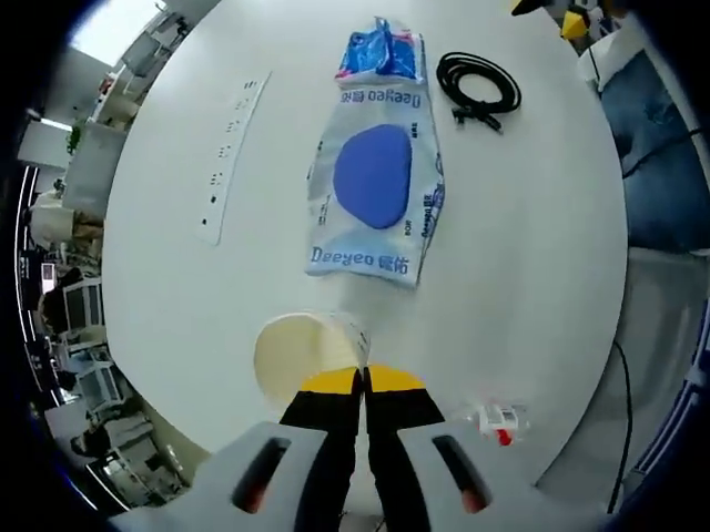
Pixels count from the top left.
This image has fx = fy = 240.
> How far away from the viewer does the paper cup at pixel (302,357) sit?
about 11.3 centimetres
> How far away from the viewer does the blue mask packet at pixel (377,194) sit?
about 21.4 centimetres
> How far away from the viewer does the small bottle at pixel (497,418) sit?
about 16.6 centimetres
> How far away from the viewer does the point at (331,105) sit?
about 23.6 centimetres
> How far away from the viewer does the point at (368,104) sit?
about 21.2 centimetres
> How far away from the viewer does the tabletop at pixel (534,277) sit?
about 19.8 centimetres
